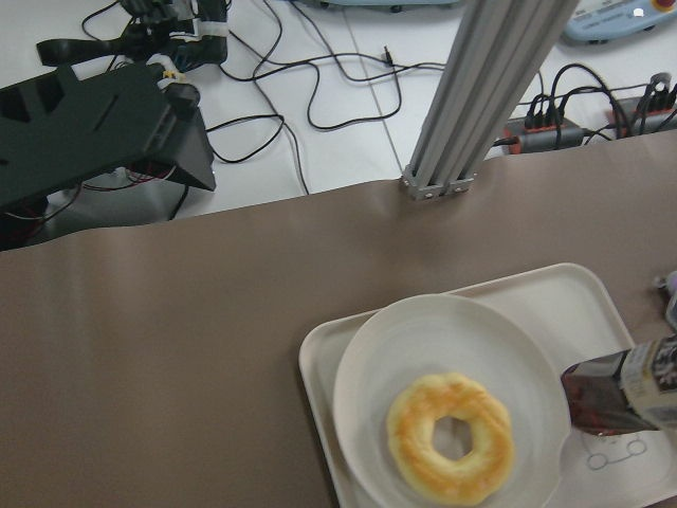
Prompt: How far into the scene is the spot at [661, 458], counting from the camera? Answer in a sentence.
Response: The spot at [661, 458] has a depth from the camera of 42.6 cm.

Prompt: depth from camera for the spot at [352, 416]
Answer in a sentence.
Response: From where the picture was taken, the spot at [352, 416] is about 41.0 cm away.

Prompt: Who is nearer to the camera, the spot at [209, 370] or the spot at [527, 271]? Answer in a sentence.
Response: Of the spot at [209, 370] and the spot at [527, 271], nearest the camera position is the spot at [209, 370].

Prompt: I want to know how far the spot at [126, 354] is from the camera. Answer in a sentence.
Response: The range from the camera to the spot at [126, 354] is 42.6 cm.

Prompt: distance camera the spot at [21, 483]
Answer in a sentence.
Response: The photo places the spot at [21, 483] at a depth of 38.0 cm.

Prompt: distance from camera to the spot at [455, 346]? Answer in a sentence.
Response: The camera sees the spot at [455, 346] at a depth of 45.1 cm.

